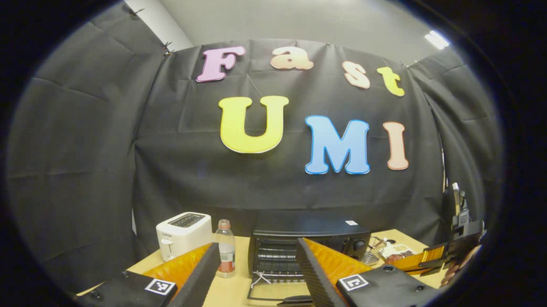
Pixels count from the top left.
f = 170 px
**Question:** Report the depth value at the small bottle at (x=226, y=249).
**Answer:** 14.5 inches

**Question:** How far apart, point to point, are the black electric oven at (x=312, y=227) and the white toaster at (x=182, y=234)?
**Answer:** 14.9 inches

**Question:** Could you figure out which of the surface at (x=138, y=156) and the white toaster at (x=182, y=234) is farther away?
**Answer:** the surface at (x=138, y=156)

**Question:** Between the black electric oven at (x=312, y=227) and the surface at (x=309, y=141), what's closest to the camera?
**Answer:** the black electric oven at (x=312, y=227)

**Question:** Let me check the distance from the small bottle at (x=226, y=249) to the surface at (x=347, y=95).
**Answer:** 40.1 inches

